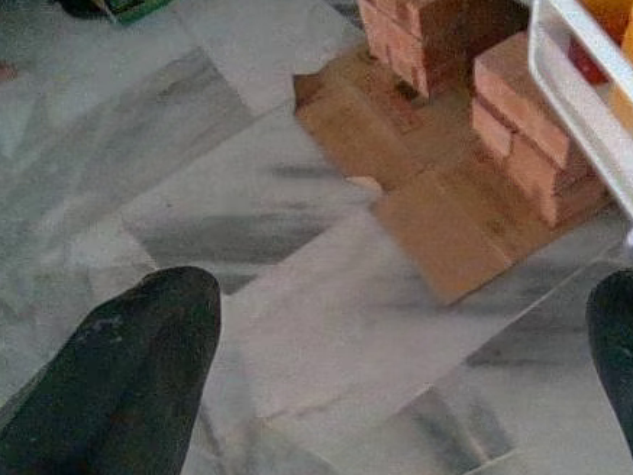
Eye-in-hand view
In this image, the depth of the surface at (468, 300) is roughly 856 mm.
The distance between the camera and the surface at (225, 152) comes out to 1139 mm.
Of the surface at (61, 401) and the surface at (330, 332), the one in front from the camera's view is the surface at (61, 401).
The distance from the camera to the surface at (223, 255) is 1009 mm.
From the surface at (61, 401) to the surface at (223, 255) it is 955 mm.
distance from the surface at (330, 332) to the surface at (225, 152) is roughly 440 mm
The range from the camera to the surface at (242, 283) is 969 mm.
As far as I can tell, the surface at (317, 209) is 1010 mm from the camera.
